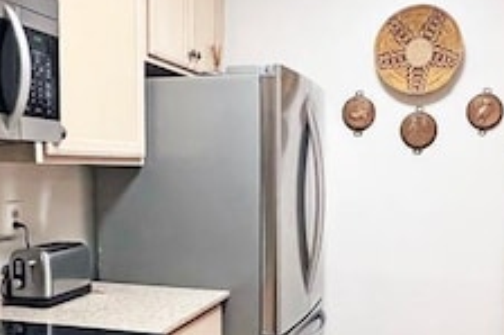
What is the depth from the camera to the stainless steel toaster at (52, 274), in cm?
188.8
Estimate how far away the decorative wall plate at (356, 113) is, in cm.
279.3
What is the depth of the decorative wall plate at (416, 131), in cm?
272.7
